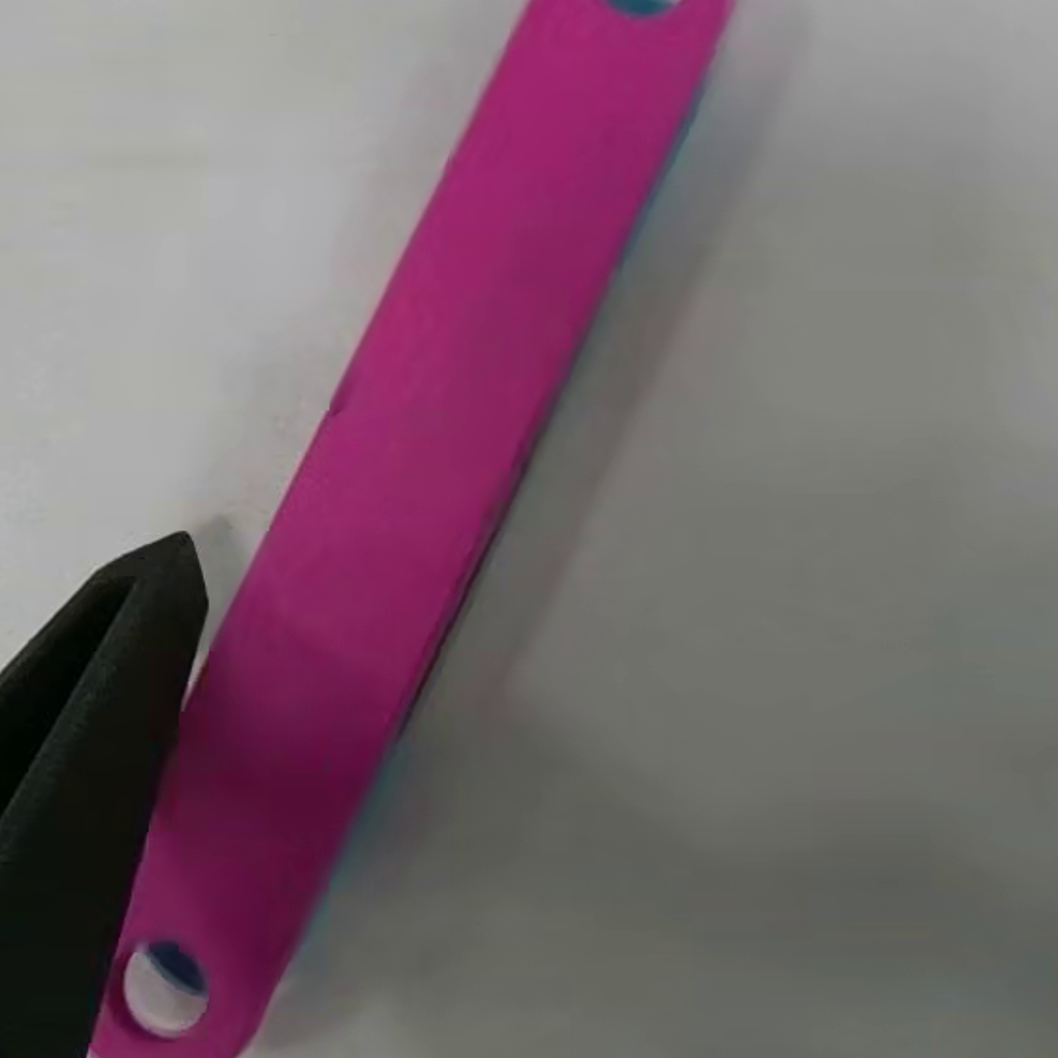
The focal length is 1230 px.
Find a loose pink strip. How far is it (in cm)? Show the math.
Position in the image: (439, 496)
Edge pixels: (309, 448), (492, 537)
Apparent size = √((492 − 309)² + (537 − 448)²) = 203 px
True size ≈ 2.0 cm
Distance = focal length × true size ÷ apparent size = 1230 × 2.0 ÷ 203 = 12.1 cm
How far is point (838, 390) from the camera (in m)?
0.14
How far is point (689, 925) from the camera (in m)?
0.13
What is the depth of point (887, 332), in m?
0.14
